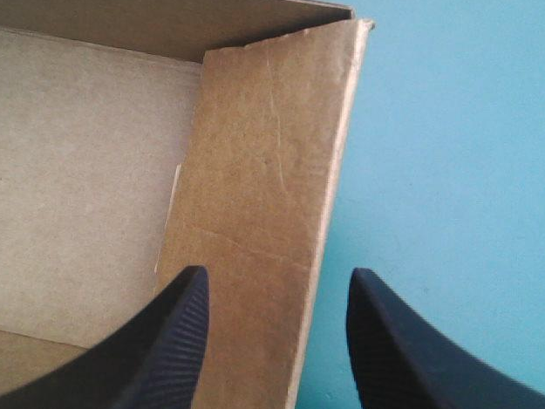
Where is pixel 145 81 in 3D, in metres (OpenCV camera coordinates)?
(-0.072, -0.070, 0.243)

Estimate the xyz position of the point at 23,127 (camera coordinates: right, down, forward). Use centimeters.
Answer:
(-14.1, -4.4, 24.5)

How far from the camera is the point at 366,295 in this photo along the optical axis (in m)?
0.10

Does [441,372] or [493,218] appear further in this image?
[493,218]

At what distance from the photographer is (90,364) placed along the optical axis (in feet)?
0.24

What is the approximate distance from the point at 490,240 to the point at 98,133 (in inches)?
9.22

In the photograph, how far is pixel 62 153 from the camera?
24.5 centimetres

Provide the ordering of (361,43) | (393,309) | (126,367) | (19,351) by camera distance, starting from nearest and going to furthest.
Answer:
(126,367) < (393,309) < (361,43) < (19,351)

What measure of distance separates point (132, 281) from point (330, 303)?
115mm

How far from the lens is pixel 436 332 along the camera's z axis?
88 mm

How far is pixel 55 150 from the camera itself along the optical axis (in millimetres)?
245

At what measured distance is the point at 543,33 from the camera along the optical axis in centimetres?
24.9

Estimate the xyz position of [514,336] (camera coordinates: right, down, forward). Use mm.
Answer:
(140, 76, 254)

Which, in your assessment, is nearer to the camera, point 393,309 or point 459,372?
point 459,372

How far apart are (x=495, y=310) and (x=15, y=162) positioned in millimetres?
288

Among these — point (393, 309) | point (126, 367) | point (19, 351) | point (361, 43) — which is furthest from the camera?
point (19, 351)

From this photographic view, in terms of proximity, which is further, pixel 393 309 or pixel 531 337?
pixel 531 337

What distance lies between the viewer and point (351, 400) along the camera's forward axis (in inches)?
10.22

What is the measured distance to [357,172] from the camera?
0.26 meters

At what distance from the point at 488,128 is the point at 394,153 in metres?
0.06

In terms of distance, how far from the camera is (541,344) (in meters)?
0.25

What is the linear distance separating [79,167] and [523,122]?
257mm

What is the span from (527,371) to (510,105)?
0.15 metres
